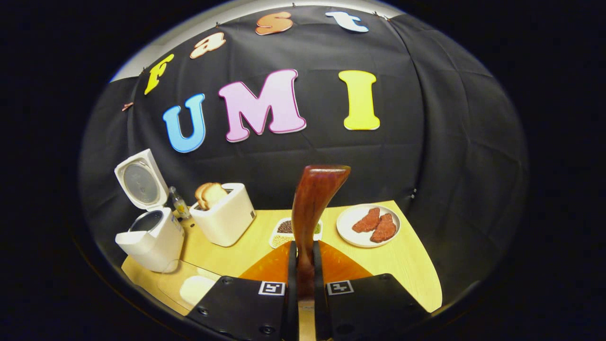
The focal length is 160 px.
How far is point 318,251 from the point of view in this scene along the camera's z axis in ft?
0.366

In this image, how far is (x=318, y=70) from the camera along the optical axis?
47.8cm

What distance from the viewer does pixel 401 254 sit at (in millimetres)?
273

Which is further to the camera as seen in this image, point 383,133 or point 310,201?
point 383,133

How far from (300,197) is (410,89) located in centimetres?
77.2

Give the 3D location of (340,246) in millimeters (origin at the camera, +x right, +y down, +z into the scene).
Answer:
(102, 223, 365)

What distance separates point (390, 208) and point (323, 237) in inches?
10.51

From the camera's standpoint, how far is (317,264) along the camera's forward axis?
0.304ft

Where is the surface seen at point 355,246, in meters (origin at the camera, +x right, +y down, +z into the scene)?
(0.141, 0.222, 0.348)

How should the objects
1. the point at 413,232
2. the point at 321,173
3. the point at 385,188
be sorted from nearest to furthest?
the point at 321,173 → the point at 413,232 → the point at 385,188

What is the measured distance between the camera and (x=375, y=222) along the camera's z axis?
1.311 ft

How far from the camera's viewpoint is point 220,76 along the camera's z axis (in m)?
0.487

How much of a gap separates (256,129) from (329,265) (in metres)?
0.610

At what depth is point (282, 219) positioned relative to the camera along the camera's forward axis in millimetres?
509

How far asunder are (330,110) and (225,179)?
60.1 centimetres

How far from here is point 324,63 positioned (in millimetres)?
462

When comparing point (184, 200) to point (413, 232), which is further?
point (184, 200)

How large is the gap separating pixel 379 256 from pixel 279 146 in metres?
0.562

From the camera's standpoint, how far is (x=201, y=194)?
376 millimetres

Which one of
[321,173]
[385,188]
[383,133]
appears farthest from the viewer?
[385,188]

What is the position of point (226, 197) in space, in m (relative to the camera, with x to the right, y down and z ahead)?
(-0.239, 0.083, 0.429)

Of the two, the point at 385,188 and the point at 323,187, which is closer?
the point at 323,187

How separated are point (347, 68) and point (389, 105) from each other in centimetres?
25.3
